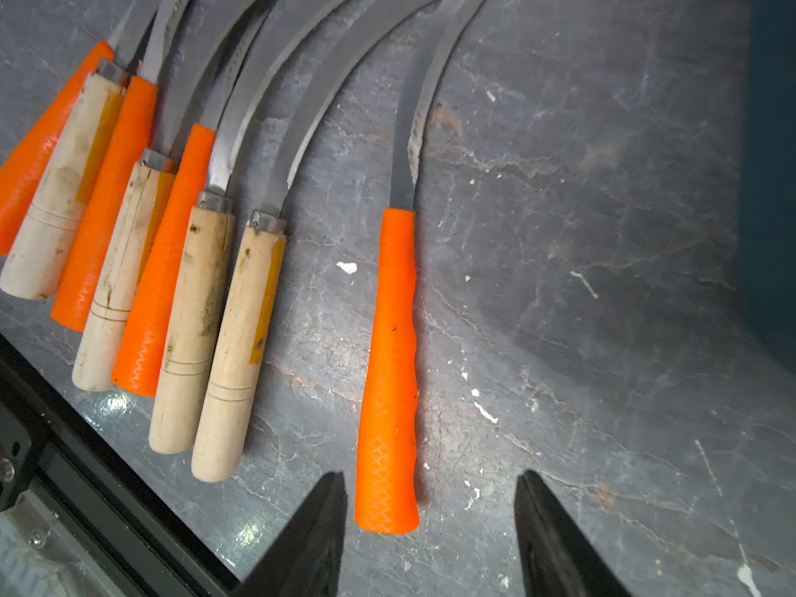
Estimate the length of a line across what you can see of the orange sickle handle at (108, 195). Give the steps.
Real size ≈ 14.2 cm
Endpoints: (64, 326), (148, 82)
Size in the image = √((148 - 64)² + (326 - 82)²) = 258 px
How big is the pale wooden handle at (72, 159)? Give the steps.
Real size ≈ 12.6 cm
Endpoints: (23, 298), (102, 76)
Size in the image = √((102 - 23)² + (298 - 76)²) = 236 px
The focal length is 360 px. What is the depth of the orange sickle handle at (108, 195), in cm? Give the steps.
Distance from the camera = focal length · real size / size in the image = 360 · 14.2 / 258 = 19.8 cm
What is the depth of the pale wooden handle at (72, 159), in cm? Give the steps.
Distance from the camera = focal length · real size / size in the image = 360 · 12.6 / 236 = 19.2 cm
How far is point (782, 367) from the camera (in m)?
0.146
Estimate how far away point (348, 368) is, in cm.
19.4
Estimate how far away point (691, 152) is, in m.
0.150
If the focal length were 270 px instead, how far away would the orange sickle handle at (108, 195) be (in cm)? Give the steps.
Distance from the camera = focal length · real size / size in the image = 270 · 14.2 / 258 = 14.9 cm
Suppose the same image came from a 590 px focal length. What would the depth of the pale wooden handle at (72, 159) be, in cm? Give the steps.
Distance from the camera = focal length · real size / size in the image = 590 · 12.6 / 236 = 31.5 cm
